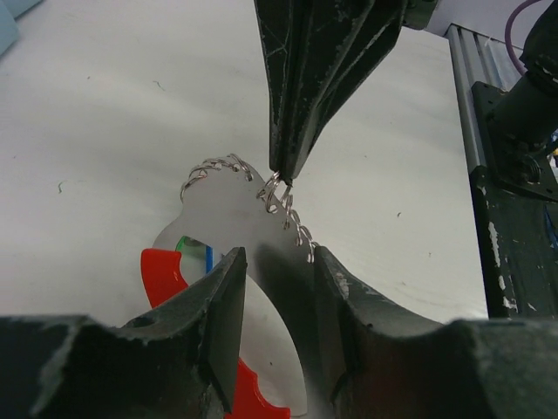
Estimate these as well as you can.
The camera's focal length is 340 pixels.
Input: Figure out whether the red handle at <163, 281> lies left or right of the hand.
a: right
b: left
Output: b: left
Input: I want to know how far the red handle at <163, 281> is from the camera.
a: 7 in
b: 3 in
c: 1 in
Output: a: 7 in
